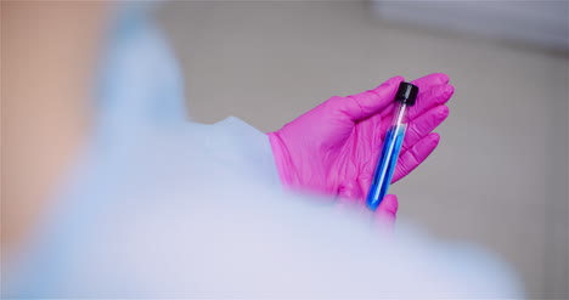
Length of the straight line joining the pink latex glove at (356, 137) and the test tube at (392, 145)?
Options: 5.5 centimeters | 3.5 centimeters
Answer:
5.5 centimeters
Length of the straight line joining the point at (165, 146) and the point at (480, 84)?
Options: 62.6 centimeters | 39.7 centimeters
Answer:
39.7 centimeters
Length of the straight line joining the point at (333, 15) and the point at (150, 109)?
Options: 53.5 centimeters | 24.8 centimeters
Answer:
24.8 centimeters
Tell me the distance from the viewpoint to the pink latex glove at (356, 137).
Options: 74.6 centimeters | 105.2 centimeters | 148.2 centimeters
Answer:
74.6 centimeters
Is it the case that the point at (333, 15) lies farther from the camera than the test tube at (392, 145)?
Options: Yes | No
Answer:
Yes
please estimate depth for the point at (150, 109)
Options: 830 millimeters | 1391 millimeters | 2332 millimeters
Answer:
830 millimeters
